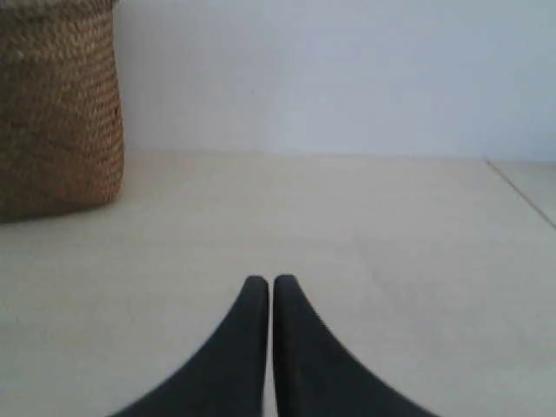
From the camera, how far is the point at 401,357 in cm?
34.9
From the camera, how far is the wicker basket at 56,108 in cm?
44.2
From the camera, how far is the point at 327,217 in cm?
52.9
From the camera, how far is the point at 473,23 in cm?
58.8
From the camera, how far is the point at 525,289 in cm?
42.7
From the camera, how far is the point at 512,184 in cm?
62.4
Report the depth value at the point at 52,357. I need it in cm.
33.8
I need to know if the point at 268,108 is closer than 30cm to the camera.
nope
